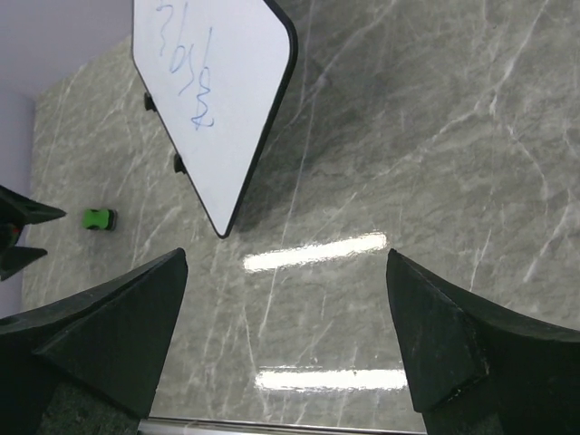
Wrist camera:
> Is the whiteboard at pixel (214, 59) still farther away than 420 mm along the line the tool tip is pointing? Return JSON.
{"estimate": false}
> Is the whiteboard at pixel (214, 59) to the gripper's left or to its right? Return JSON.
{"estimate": "left"}
